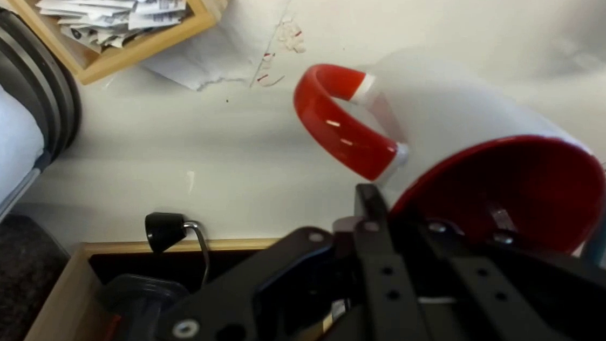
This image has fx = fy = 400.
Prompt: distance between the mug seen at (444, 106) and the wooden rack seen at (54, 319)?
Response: 37.3 cm.

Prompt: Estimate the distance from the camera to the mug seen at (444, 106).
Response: 15.2 cm.

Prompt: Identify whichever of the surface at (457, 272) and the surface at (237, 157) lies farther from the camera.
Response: The surface at (237, 157).

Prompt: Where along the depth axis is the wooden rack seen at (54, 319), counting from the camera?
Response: 35.2 cm.

